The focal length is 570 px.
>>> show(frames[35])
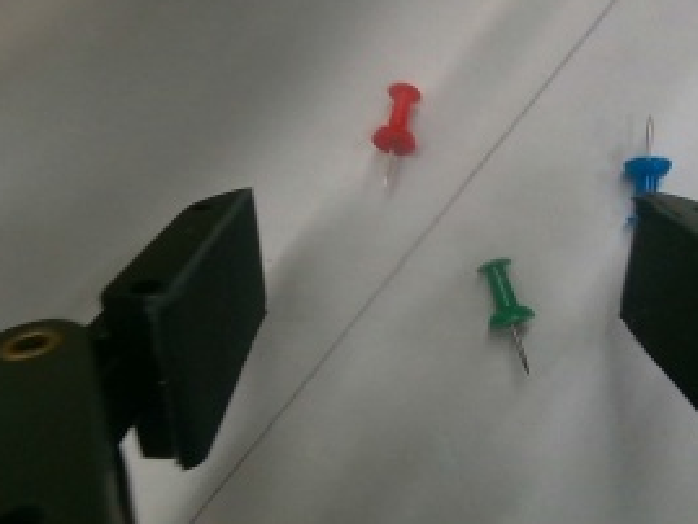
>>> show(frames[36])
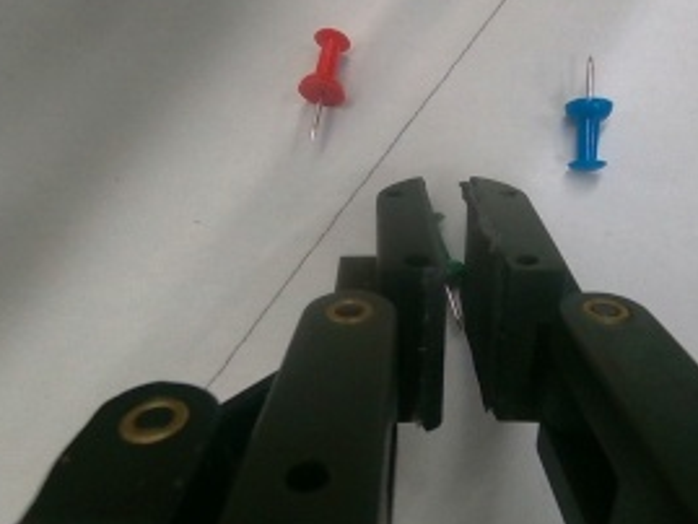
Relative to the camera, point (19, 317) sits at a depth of 11.2 centimetres.
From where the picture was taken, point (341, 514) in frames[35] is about 10.6 centimetres away.
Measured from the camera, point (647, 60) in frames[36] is 11.3 centimetres away.
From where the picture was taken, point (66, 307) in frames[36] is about 11.2 centimetres away.
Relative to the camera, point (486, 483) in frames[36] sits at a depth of 10.2 centimetres.
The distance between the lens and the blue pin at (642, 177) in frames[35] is 11.0 centimetres.
